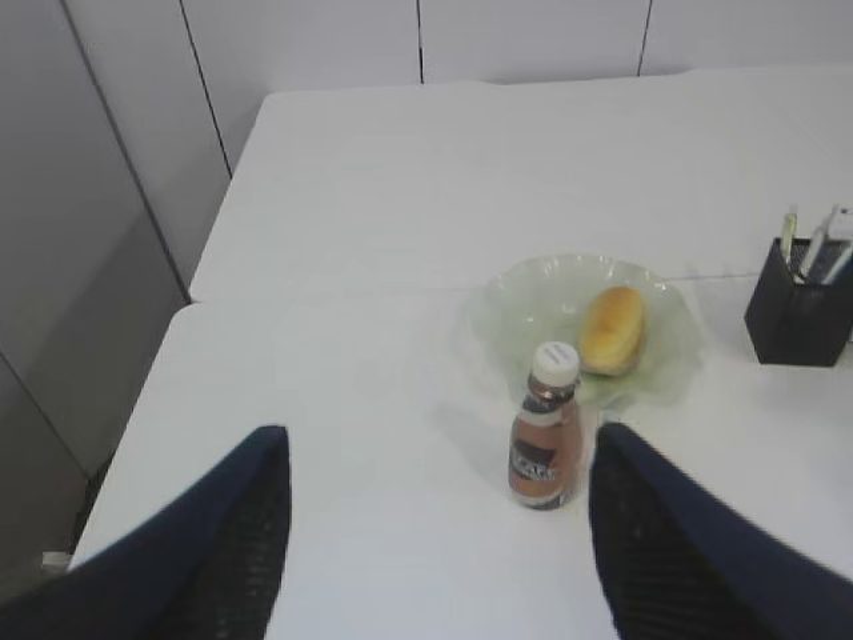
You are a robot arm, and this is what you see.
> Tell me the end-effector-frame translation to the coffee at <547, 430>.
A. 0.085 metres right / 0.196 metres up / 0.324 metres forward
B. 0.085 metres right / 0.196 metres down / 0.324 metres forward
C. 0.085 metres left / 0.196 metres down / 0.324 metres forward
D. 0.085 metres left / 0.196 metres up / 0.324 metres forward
B
